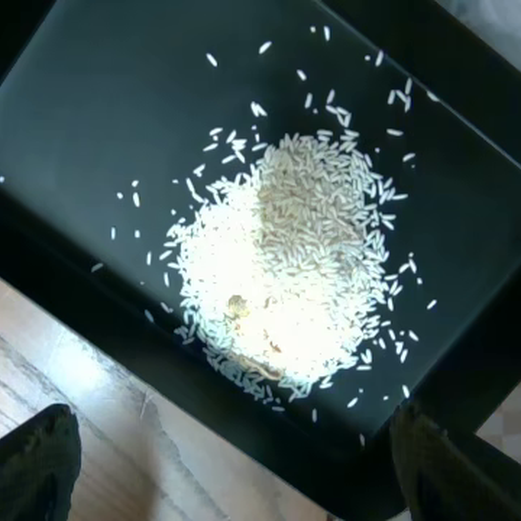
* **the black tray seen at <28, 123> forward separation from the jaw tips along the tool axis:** 15 cm
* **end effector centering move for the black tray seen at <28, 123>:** Left: 10 cm, up: 3 cm
